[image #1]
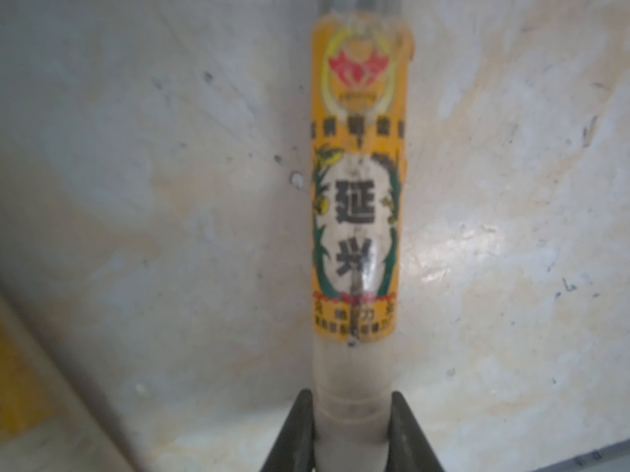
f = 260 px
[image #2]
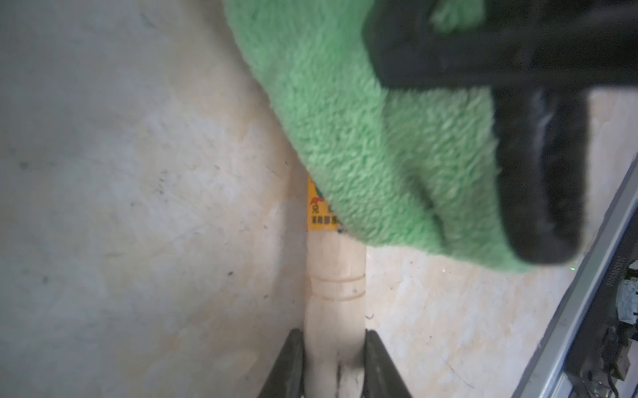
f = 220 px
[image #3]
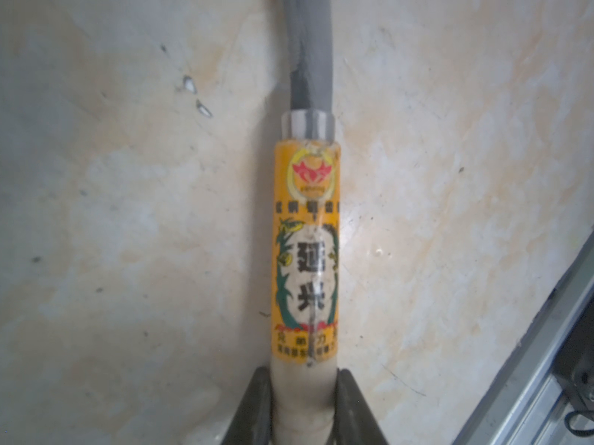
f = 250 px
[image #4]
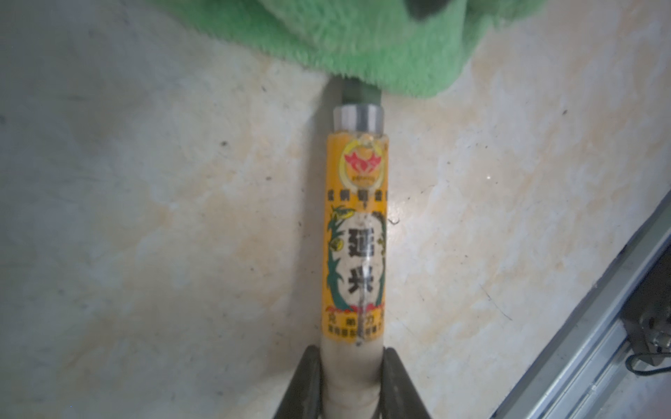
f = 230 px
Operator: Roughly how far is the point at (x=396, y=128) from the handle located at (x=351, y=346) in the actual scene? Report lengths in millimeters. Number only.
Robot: 74
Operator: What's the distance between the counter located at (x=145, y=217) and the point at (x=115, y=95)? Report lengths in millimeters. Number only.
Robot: 31
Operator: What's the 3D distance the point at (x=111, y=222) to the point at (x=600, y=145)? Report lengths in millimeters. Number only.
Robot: 224
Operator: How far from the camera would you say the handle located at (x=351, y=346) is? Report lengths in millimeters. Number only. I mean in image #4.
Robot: 72
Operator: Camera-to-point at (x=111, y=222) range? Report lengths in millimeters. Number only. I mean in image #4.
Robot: 67
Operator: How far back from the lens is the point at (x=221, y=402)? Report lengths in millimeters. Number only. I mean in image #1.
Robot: 93
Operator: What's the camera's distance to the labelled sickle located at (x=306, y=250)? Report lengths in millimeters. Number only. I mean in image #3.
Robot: 71
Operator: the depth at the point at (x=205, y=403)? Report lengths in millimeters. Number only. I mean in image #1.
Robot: 92
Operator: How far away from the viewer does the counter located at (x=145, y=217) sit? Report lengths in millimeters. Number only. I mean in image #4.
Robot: 70
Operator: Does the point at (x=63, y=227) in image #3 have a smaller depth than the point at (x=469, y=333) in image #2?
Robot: Yes.
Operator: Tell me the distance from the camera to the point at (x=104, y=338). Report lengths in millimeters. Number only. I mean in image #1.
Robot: 85
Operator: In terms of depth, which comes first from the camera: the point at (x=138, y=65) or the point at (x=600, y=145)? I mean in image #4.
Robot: point at (x=138, y=65)
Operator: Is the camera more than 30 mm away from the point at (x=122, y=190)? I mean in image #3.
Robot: Yes.
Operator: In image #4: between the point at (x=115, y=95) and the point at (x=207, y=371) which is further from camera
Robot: point at (x=207, y=371)
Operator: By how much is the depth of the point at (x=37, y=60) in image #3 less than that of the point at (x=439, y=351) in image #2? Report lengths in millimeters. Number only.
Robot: 66
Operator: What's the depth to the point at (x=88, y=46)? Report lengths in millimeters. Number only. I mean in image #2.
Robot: 64
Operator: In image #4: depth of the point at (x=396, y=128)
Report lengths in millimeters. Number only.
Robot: 90
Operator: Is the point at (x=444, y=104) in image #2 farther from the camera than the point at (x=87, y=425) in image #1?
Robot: No.
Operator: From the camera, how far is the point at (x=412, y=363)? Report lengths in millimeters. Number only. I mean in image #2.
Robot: 120
